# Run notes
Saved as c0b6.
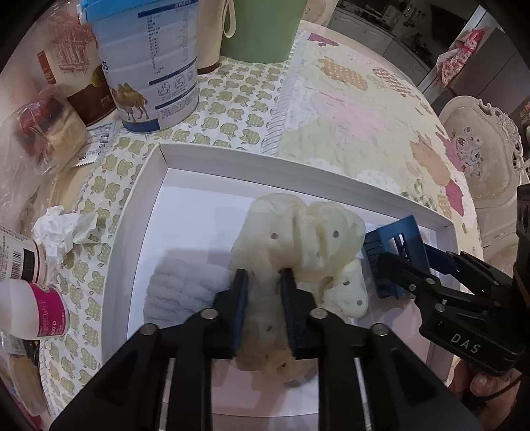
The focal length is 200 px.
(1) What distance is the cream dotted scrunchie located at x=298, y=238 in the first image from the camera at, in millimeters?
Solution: 123mm
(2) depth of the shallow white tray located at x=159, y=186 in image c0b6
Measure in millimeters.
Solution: 153mm
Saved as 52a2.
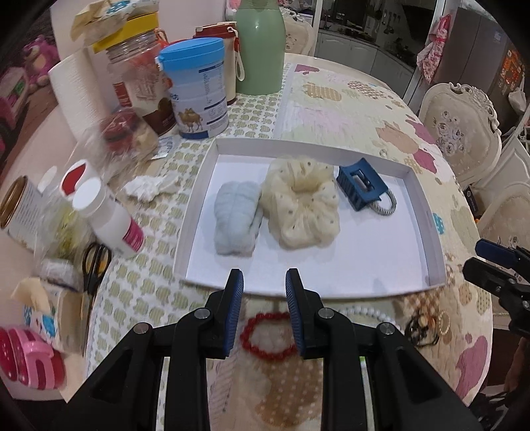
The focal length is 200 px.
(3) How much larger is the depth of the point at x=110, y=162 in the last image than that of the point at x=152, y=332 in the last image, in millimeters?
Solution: 179mm
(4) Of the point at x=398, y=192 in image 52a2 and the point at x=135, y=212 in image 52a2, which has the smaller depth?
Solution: the point at x=135, y=212 in image 52a2
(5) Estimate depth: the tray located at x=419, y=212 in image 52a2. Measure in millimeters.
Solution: 258mm
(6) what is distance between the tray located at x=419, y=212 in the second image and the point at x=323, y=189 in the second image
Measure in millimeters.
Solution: 181mm
